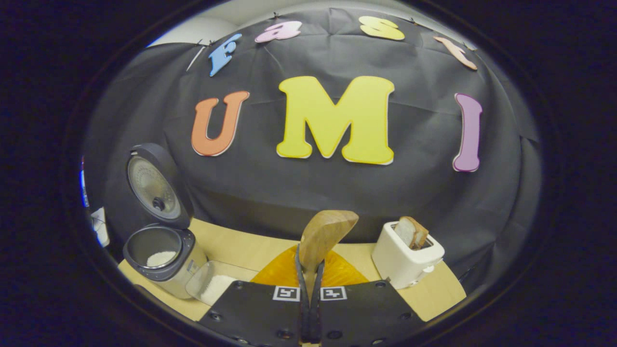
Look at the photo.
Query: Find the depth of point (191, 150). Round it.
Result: 60 centimeters.
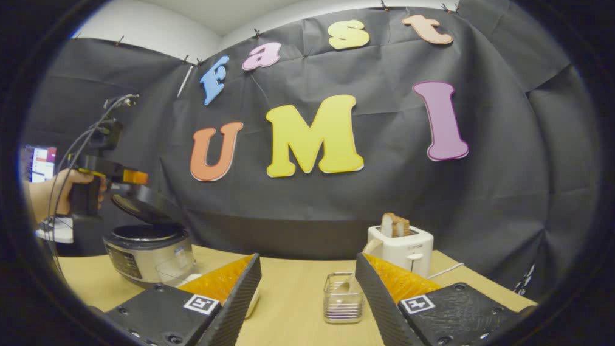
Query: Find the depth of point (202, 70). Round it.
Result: 111 centimeters.
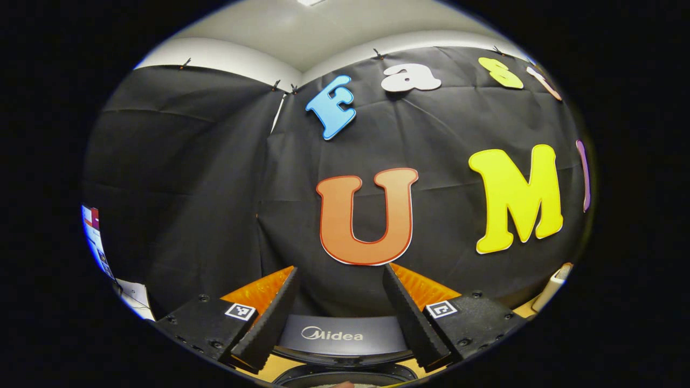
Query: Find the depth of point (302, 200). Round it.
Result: 56 centimeters.
